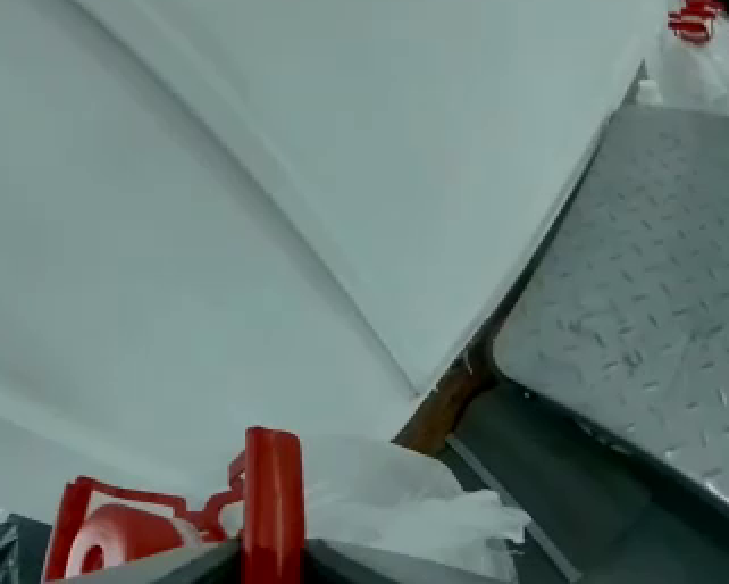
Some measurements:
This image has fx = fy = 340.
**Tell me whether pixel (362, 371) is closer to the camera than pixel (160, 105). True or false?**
false

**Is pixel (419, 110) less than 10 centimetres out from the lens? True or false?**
false

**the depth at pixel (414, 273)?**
39.3 centimetres

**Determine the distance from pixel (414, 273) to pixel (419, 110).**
16.7 centimetres

